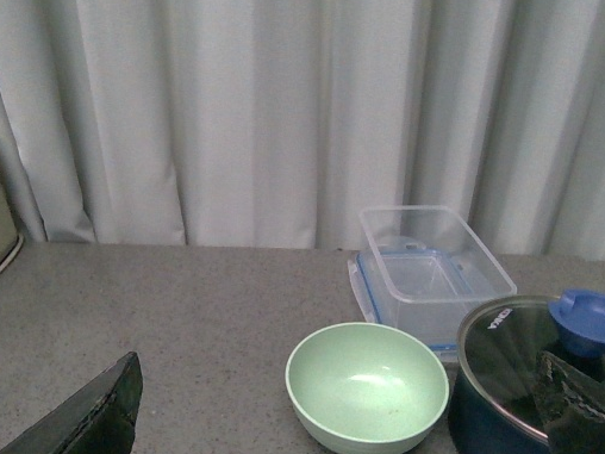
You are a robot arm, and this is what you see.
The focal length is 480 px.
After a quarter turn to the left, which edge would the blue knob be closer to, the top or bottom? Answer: top
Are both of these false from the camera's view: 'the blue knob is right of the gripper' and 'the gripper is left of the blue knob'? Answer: no
